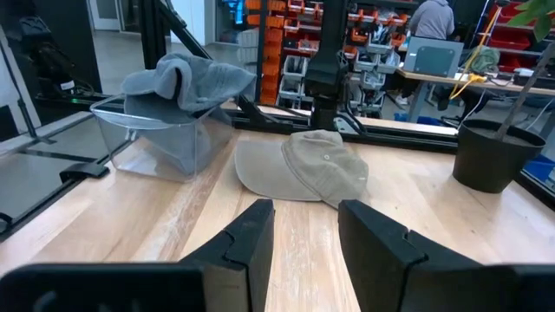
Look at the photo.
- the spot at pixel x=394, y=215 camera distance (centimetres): 39.4
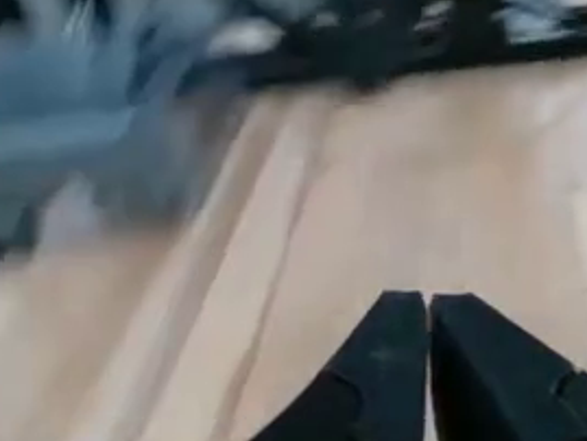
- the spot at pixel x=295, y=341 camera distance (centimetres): 41.9
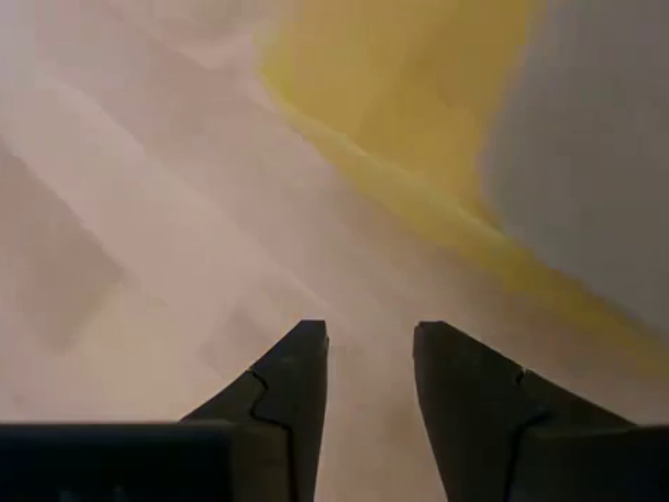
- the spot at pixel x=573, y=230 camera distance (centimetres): 16.2
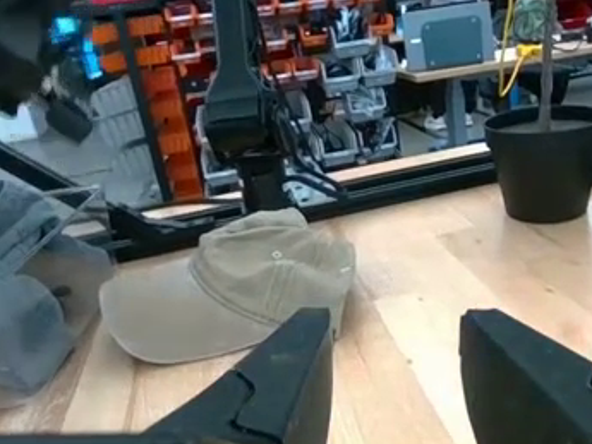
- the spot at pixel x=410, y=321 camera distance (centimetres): 41.7
